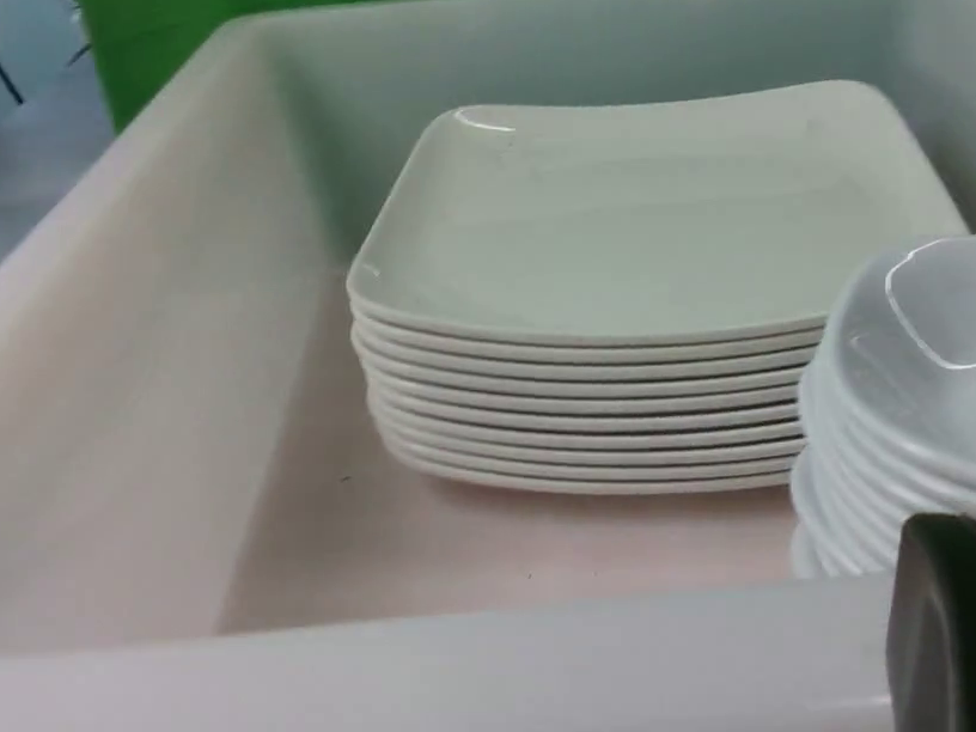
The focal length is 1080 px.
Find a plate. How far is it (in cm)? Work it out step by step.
Position in the image: (639, 225)
Opposite edges: (366, 240), (949, 198)
Span in the image = √((949 − 366)² + (240 − 198)²) = 585 px
Actual span ≈ 23.5 cm
Distance = focal length × actual span ÷ span in the image = 1080 × 23.5 ÷ 585 = 43.4 cm
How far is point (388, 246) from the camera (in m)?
0.441
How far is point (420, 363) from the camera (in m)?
0.375
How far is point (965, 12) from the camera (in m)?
0.526
